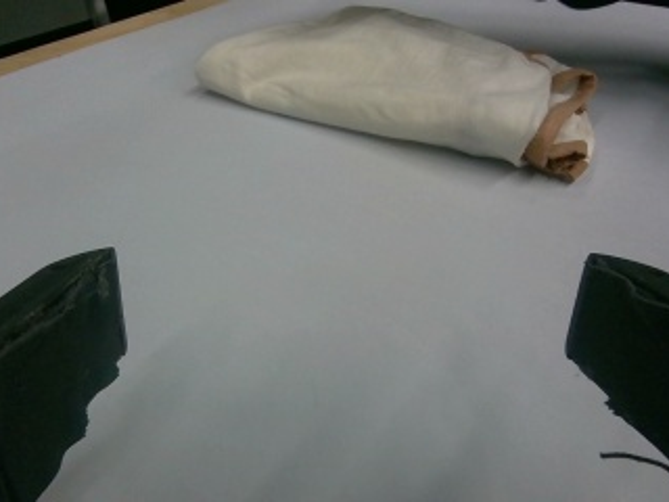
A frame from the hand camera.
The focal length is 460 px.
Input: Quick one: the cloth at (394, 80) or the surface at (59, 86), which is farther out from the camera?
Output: The surface at (59, 86)
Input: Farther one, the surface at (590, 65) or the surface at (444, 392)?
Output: The surface at (590, 65)
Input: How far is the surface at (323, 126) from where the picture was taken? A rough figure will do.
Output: 27 cm
